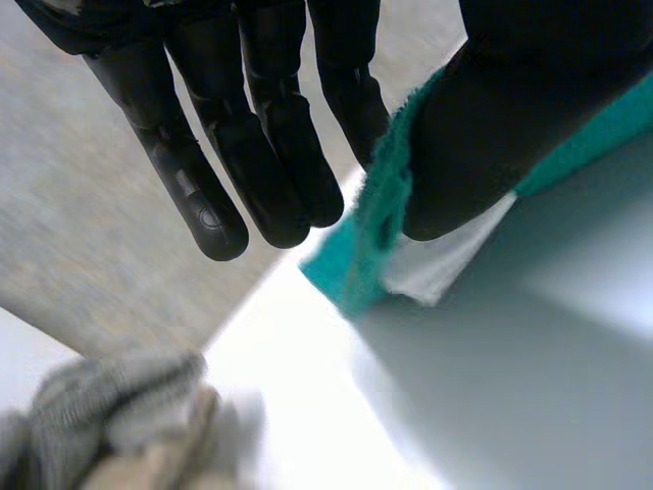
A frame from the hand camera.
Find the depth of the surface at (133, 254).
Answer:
57.1 cm
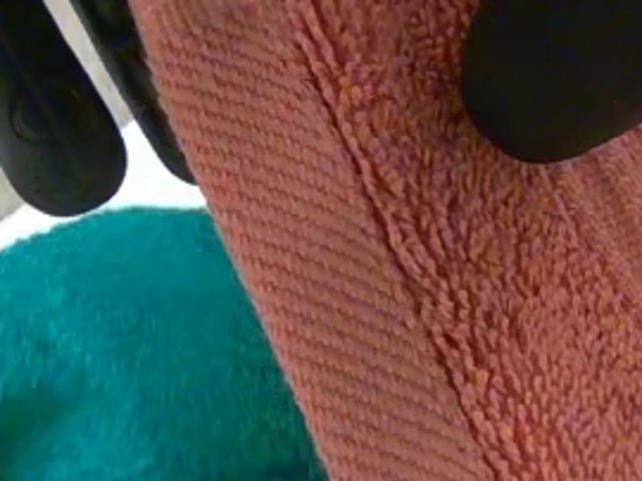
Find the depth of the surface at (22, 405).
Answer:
23.2 cm
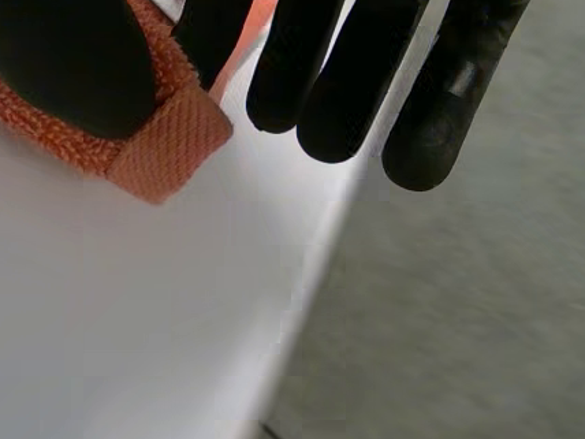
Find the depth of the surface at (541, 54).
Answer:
57.5 cm
